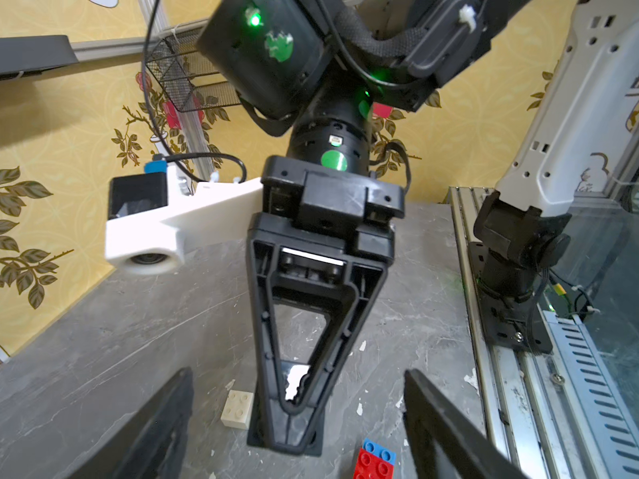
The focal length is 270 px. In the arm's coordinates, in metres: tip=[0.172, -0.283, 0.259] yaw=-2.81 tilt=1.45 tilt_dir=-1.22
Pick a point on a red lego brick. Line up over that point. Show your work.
Red lego brick: pixel (372, 463)
Going straight down, the gripper lands at: (302, 421)
Error right in the picture ~ 0.043 m
Error up in the picture ~ 0.044 m (measured parallel to the ground, though from here the point appears below the landing spot)
Picture right, in the arm's axes = (cos(yaw), sin(yaw)) = (cos(-2.81), sin(-2.81)) = (-0.946, -0.326)
Picture up, in the arm's axes = (-sin(yaw), cos(yaw)) = (0.326, -0.946)
Move = error right * picture right + error up * picture up = 0.043 * (-0.946, -0.326) + 0.044 * (0.326, -0.946) = (-0.026, -0.056) m
Goal = tip + move = (0.172, -0.283) + (-0.026, -0.056) = (0.146, -0.339) m
Distance to move = sqrt((-0.026)**2 + (-0.056)**2) = 0.062 m
Lined up to begin with (within 0.02 m)? 0.062 >= 0.02, so no
